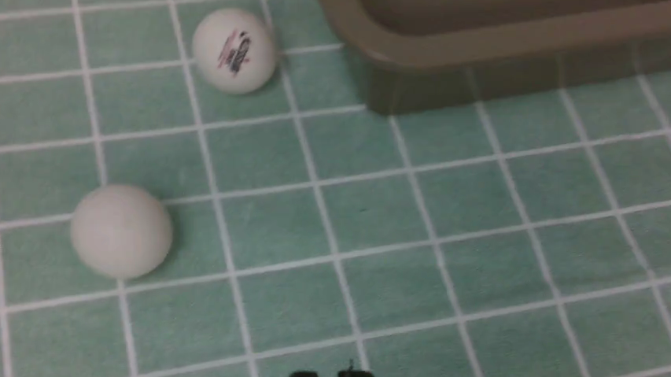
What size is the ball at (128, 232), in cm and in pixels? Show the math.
Physical size ~ 4.1 cm
Edge pixels: (71, 232), (171, 232)
Apparent size = 171 - 71 = 100 px
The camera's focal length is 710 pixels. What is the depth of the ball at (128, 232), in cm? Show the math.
Depth = focal length * physical size / apparent size = 710 * 4.1 / 100 = 29.1 cm
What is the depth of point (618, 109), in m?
0.404
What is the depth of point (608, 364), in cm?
32.9
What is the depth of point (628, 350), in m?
0.335
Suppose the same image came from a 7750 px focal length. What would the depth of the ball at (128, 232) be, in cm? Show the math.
Depth = focal length * physical size / apparent size = 7750 * 4.1 / 100 = 317.7 cm
